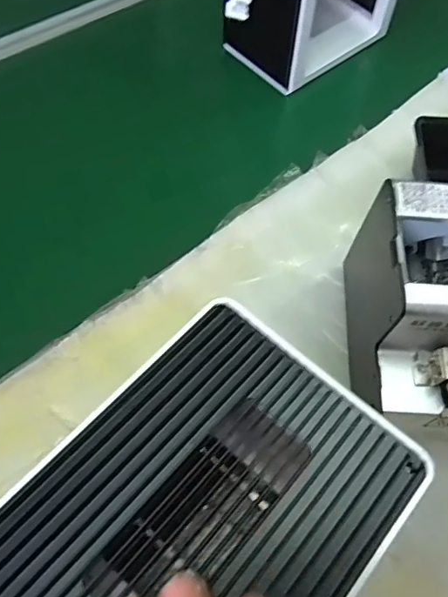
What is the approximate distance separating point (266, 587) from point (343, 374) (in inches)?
10.98

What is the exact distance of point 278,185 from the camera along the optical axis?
0.573 metres

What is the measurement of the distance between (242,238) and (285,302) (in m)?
0.083

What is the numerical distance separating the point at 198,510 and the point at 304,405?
0.231 feet

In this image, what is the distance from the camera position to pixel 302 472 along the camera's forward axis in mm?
227

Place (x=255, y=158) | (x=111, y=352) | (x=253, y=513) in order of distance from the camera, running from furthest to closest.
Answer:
(x=255, y=158) → (x=111, y=352) → (x=253, y=513)

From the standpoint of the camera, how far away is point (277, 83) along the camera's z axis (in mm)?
679

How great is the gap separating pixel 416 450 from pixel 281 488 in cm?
6.8

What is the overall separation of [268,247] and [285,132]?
37.3cm

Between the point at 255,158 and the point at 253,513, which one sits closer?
the point at 253,513

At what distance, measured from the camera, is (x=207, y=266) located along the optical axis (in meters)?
0.508

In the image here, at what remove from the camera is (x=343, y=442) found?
0.769 feet

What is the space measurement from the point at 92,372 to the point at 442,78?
591 mm

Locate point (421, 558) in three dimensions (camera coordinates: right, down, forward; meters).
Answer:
(0.163, 0.215, 0.393)

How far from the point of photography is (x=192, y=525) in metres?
0.211

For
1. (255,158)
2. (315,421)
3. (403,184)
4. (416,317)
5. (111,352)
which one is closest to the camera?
(315,421)

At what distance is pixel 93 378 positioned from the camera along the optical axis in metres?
0.446

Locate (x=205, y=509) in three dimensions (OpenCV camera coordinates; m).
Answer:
(-0.008, 0.094, 0.216)

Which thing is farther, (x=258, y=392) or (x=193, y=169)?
(x=193, y=169)

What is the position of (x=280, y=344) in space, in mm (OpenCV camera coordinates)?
(30, 24, 255)

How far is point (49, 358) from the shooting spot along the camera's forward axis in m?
0.455

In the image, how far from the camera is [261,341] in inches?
10.14
